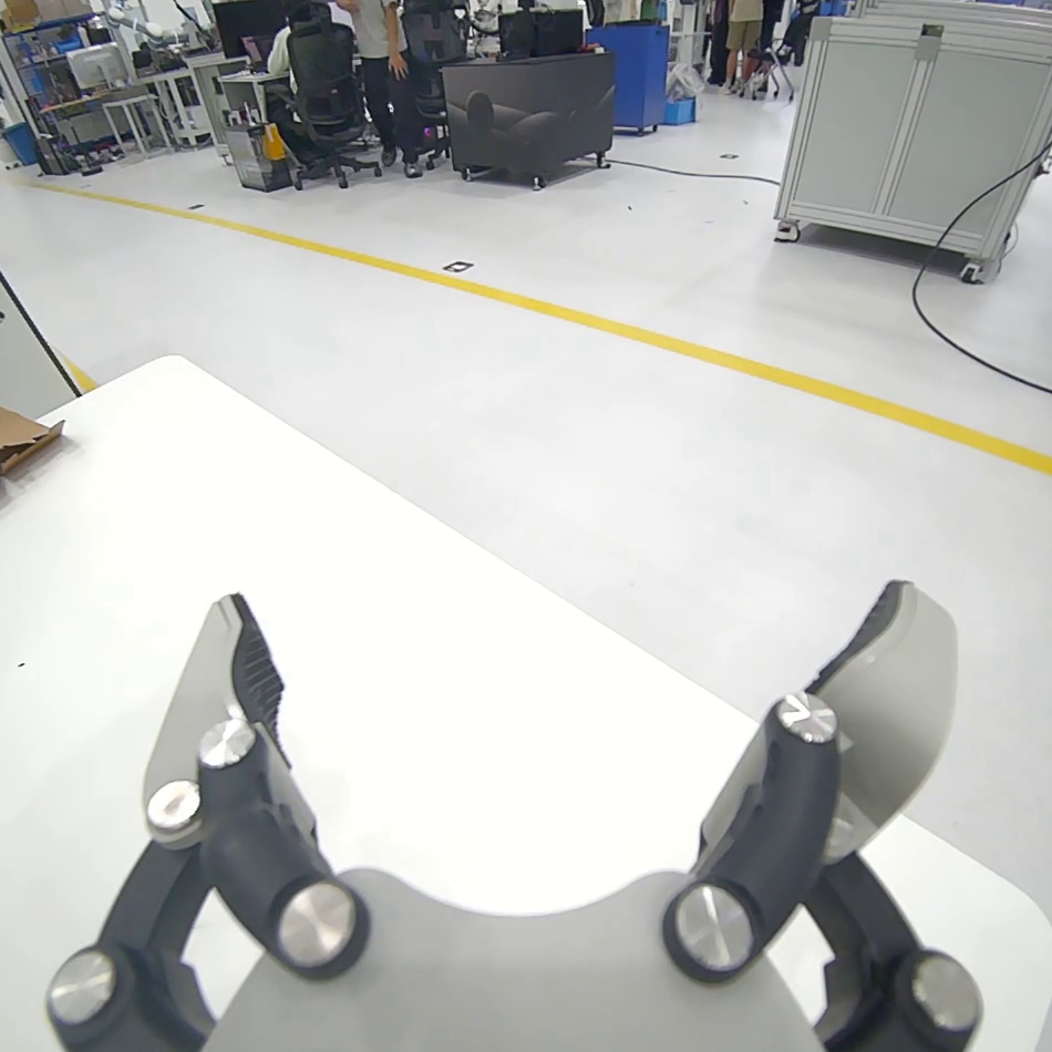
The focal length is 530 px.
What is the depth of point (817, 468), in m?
1.400
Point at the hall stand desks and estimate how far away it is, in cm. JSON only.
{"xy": [523, 105], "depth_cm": 260.9}
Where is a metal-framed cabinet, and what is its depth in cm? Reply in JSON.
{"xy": [910, 121], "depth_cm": 166.6}
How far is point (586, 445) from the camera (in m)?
1.502
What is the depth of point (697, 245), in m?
2.489
